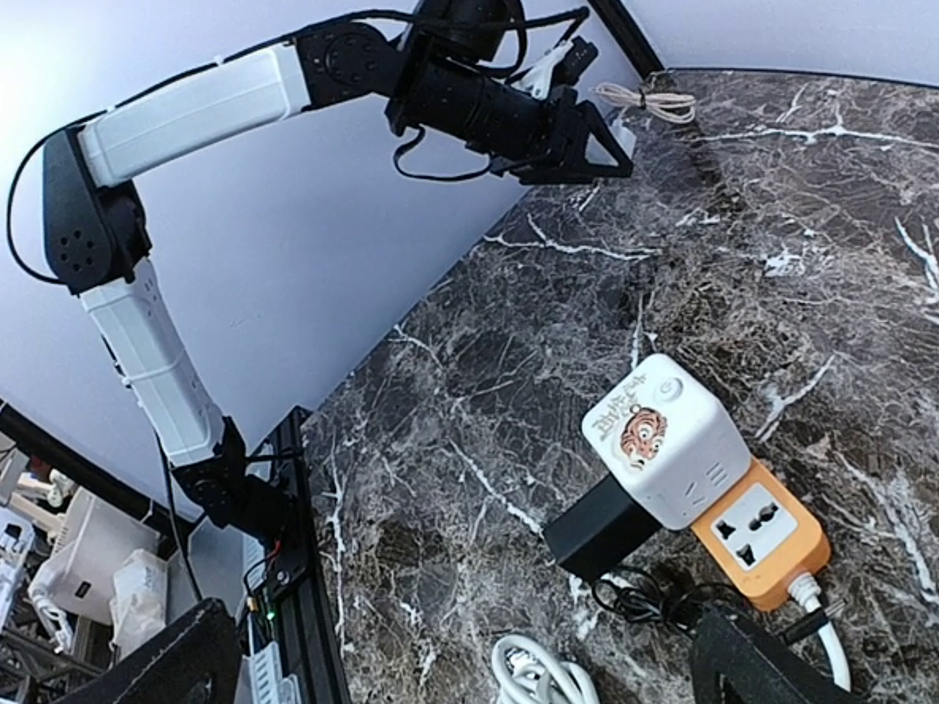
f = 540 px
Numbering them 1 and 2 from the left in this photo, which gets number 1, the orange socket strip seen at [803, 552] or the white plug seen at [662, 430]? Answer in JSON.
=> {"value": "the white plug"}
To move the white plug seen at [662, 430] toward the middle of the image, do I slide it left or right? Answer in JSON.
=> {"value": "left"}
